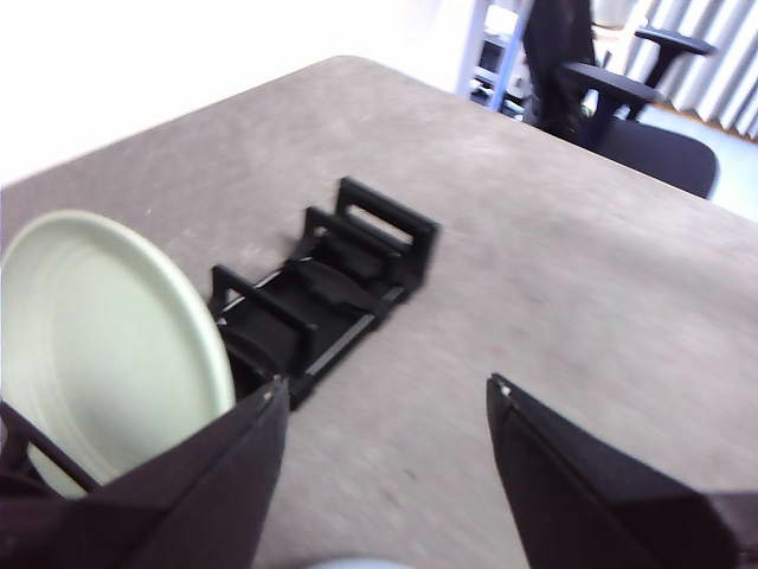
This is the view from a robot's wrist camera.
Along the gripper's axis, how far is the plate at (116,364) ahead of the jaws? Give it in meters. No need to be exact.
Approx. 0.18 m.
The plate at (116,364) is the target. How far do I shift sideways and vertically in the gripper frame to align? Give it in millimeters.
The gripper should go 168 mm left and 92 mm down.
